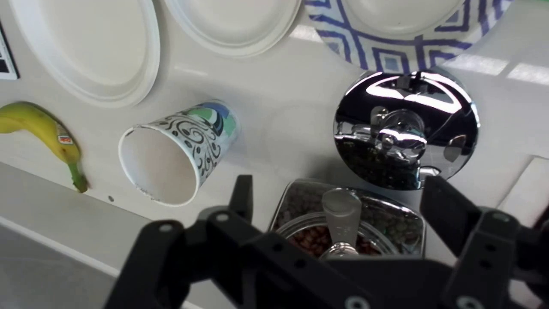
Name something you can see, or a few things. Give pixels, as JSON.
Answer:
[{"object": "clear handle", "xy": [343, 210]}]

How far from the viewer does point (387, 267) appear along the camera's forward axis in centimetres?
9.2

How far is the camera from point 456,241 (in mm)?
130

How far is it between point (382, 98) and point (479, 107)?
0.270ft

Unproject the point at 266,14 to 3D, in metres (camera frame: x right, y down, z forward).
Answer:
(-0.010, -0.135, 0.300)

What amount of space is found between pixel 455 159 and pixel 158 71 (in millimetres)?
337

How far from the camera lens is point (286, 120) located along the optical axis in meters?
0.348

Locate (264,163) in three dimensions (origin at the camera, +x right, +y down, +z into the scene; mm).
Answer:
(-15, 10, 387)

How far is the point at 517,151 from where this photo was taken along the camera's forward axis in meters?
0.280

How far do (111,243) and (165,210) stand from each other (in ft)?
0.296

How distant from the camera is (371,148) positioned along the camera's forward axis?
31.1 centimetres

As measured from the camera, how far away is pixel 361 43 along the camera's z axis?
264 millimetres

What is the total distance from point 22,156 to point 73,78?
27.2 centimetres

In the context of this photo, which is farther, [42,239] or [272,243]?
[42,239]

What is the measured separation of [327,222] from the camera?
9.71 inches

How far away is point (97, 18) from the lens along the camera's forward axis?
0.376 metres

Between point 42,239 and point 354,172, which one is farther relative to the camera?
point 42,239

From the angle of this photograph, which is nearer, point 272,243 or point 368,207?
point 272,243
